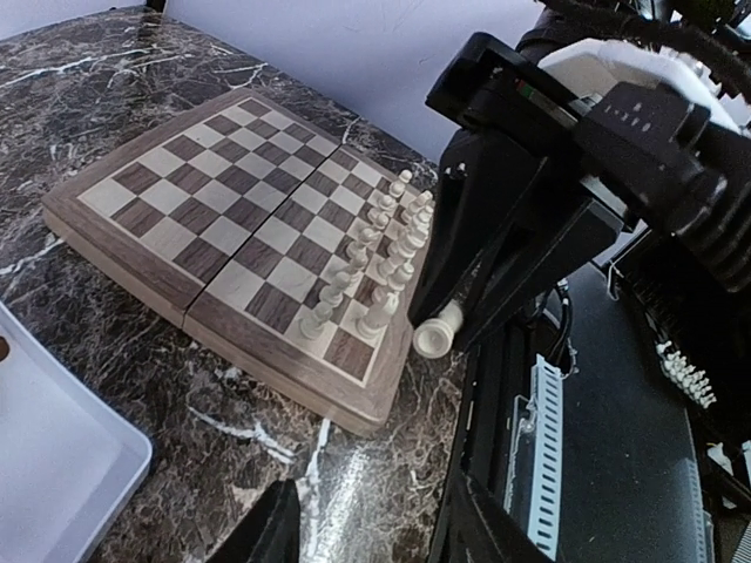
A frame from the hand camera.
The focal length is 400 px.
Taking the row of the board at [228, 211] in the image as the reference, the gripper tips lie below it.
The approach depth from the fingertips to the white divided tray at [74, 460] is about 5 centimeters.
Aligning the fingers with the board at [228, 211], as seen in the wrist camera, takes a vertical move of 2 centimeters up.
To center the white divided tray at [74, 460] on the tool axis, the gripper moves 16 centimeters left and 6 centimeters down.
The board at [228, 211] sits 29 centimeters from the camera.
